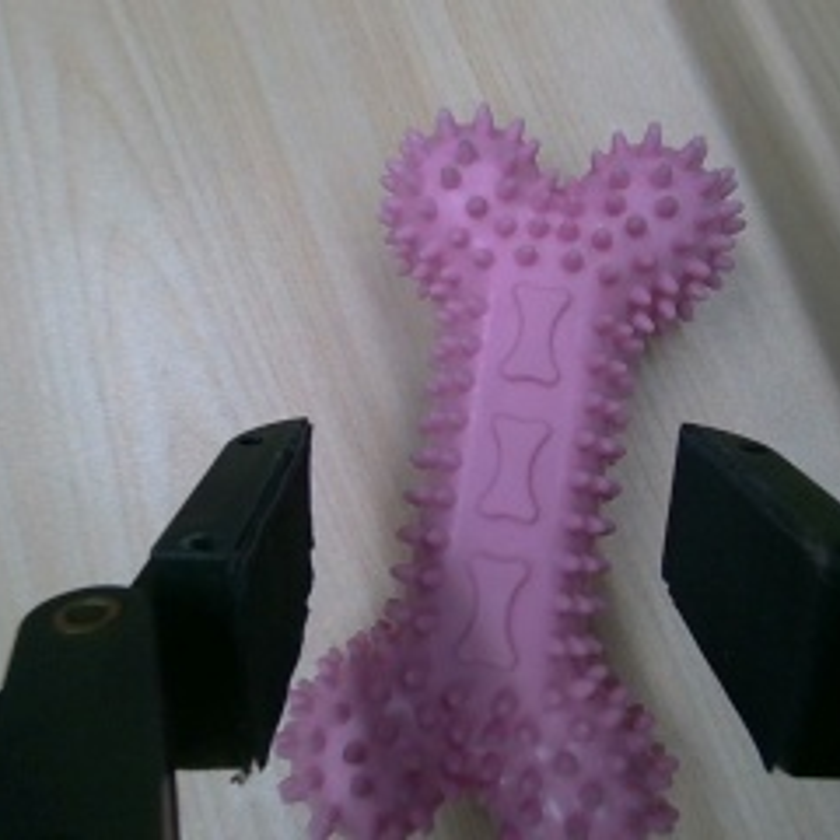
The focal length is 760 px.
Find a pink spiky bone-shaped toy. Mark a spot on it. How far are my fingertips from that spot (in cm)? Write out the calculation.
Where the fingertips would meet: at (475, 464), depth ≈ 11.2 cm
Pink spiky bone-shaped toy: at (470, 701), depth ≈ 10.7 cm
Forward = object depth − fingertip depth = 10.7 − 11.2 = -0.5 cm
Right of the fingertips ≈ -0.1 cm
Down from the fingertips ≈ 3.3 cm
Straight-line distance = √(forward² + right² + down²) = √((-0.5)² + (-0.1)² + 3.3²) = 3.3 cm
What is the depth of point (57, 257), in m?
0.15
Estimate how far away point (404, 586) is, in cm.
11.5
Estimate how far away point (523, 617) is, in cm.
10.9
